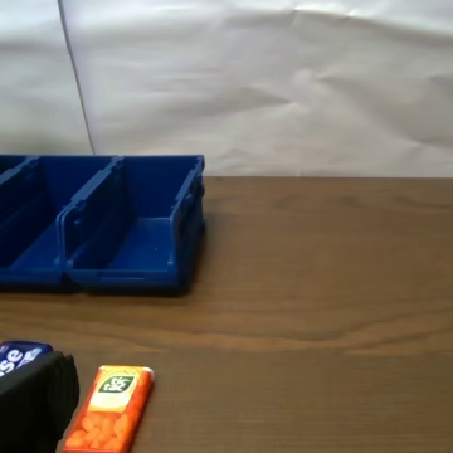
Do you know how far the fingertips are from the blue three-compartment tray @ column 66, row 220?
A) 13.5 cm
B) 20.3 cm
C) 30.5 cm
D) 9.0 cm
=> C
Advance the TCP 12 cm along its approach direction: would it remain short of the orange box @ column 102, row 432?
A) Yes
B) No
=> B
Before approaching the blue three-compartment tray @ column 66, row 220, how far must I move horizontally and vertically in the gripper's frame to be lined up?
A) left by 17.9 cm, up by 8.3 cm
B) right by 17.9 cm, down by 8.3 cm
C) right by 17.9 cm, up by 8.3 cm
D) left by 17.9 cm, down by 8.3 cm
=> D
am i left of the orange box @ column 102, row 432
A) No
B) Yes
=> A
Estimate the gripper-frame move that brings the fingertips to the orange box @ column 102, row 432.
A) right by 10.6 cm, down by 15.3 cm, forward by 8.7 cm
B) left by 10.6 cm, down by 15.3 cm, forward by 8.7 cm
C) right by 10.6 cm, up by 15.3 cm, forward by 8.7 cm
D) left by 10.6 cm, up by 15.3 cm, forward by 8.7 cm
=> B
